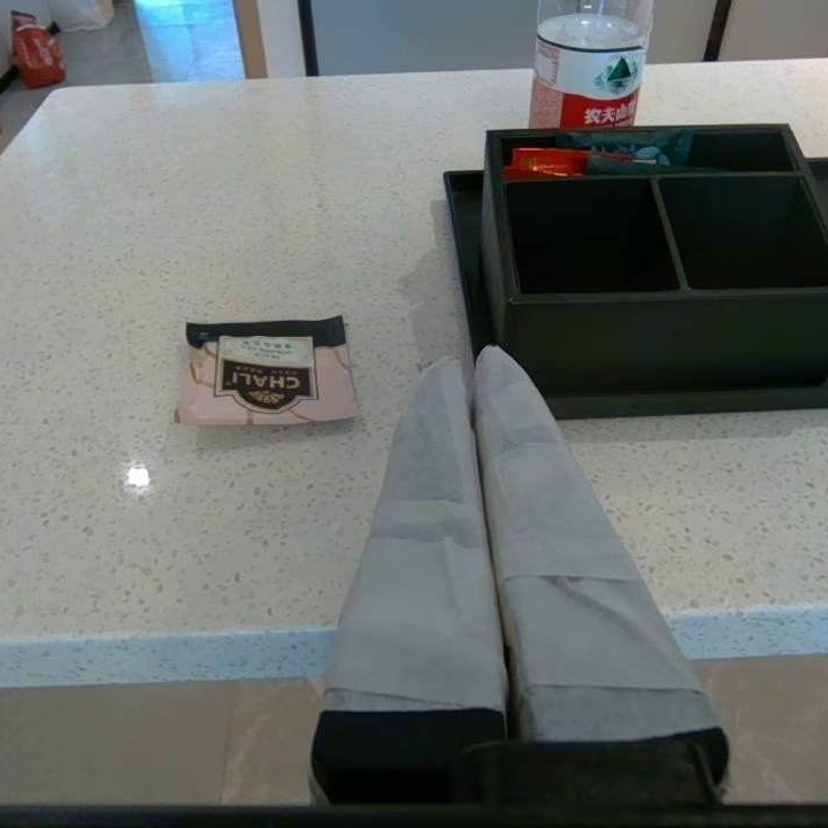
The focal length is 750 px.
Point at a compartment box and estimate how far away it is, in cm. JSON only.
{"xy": [672, 283], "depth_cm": 34.9}
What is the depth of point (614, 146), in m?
0.396
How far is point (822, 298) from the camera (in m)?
0.334
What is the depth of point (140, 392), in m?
0.397
